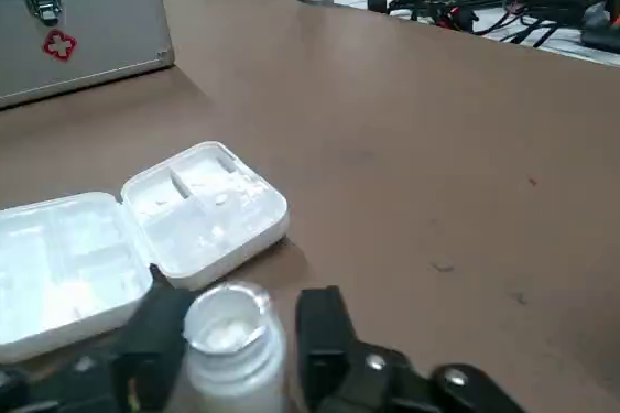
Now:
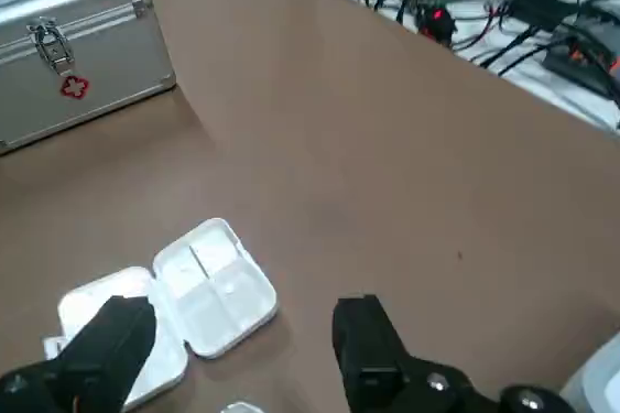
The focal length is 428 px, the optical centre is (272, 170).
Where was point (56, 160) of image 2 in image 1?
[27, 121]
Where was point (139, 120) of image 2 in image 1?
[129, 90]
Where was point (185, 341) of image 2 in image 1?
[152, 264]
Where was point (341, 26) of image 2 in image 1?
[353, 25]
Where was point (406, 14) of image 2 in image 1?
[420, 17]
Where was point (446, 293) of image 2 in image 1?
[523, 217]
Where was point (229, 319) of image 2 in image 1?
[218, 236]
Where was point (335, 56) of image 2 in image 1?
[348, 42]
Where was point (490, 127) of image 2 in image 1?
[535, 81]
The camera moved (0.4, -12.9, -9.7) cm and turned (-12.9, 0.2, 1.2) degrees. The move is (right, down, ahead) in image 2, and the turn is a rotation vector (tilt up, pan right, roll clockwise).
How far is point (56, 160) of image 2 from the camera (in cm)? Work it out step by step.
Same point in image 1: (27, 121)
Lens distortion: small
Corrected for the turn = (27, 121) rotated by (12.9, -0.2, -1.2) degrees = (10, 24)
Disparity in y = 24 - 160 = -136 px
Pixels from centre = 24 - 170 = -146 px
Depth = (focal length × move down - pixels from centre × move ahead) / disparity = (428 × (-12.9) - (-146) × (-9.7)) / (-136) = (-5521.2 - 1416.2) / (-136) = -6937.4 / (-136) = 51.0 cm
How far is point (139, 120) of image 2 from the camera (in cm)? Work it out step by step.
Same point in image 1: (129, 90)
Lens distortion: small
Corrected for the turn = (129, 90) rotated by (12.9, -0.2, -1.2) degrees = (114, -13)
Disparity in y = -13 - 120 = -133 px
Pixels from centre = -13 - 170 = -183 px
Depth = (focal length × move down - pixels from centre × move ahead) / disparity = (428 × (-12.9) - (-183) × (-9.7)) / (-133) = (-5521.2 - 1775.1) / (-133) = -7296.3 / (-133) = 54.9 cm
